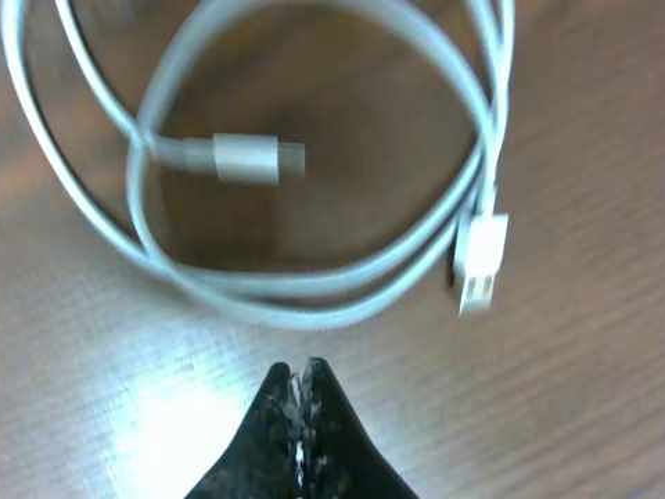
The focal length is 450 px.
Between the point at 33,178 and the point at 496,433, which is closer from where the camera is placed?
the point at 33,178

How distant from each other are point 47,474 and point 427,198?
0.458ft

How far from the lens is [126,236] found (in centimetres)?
12.0

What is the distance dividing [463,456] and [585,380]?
0.046 metres

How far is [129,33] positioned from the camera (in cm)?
11.3

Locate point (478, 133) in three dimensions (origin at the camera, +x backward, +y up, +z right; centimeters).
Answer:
(-13.4, 3.3, 4.2)

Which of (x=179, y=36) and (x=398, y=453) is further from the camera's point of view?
(x=398, y=453)

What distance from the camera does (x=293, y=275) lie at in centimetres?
13.0

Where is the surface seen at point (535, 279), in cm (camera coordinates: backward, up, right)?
(-14.4, -0.9, 6.2)

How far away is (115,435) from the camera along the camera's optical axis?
128 mm

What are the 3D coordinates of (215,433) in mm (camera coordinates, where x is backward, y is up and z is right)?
(-133, -56, -36)

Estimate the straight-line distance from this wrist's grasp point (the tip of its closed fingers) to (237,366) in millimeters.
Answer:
41

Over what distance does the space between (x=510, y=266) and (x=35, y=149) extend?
0.140 m

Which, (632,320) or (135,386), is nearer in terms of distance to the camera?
(135,386)

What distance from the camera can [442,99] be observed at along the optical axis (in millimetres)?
130

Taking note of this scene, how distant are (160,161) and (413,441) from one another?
115 millimetres

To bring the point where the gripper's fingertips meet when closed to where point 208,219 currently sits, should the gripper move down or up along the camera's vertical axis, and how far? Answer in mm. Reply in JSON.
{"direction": "up", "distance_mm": 43}

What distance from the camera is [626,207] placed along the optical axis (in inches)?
5.74

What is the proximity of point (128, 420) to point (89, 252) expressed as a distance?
5.1 centimetres

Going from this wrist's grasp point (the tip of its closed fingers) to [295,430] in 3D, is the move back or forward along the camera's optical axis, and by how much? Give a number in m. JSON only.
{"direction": "back", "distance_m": 0.021}

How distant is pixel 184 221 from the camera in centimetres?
12.2

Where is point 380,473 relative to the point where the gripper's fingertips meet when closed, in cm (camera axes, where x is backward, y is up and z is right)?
(3.4, 0.5, 1.6)

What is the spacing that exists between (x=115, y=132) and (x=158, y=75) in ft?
0.063

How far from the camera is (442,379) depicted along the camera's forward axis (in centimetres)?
14.4

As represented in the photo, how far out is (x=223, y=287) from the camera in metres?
0.127
